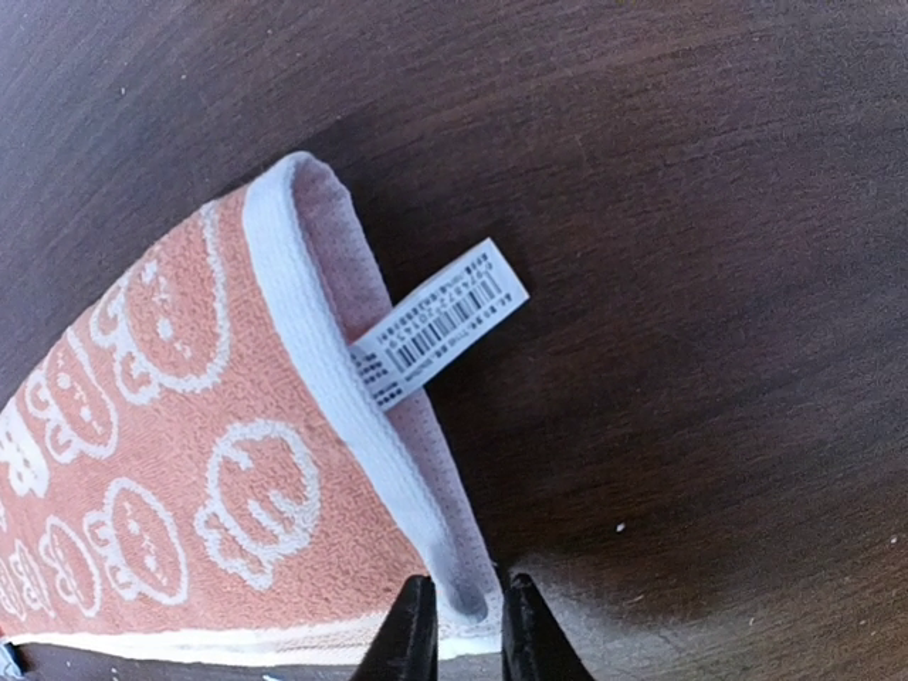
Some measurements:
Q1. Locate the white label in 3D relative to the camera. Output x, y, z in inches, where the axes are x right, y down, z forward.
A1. (0.0, -0.3, 3.8)

